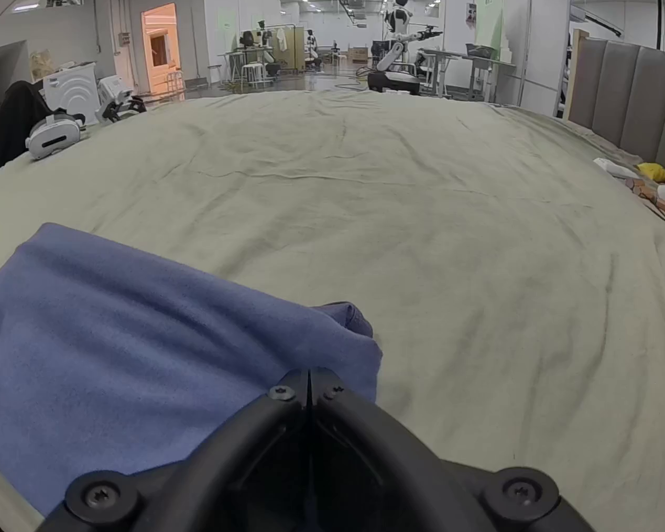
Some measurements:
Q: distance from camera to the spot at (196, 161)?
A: The camera is 0.364 meters from the spot at (196, 161).
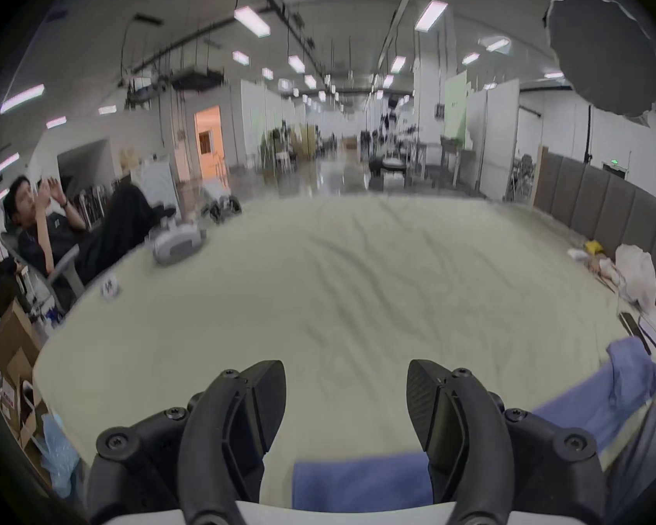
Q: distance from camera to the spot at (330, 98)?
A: The camera is 5.553 meters from the spot at (330, 98).
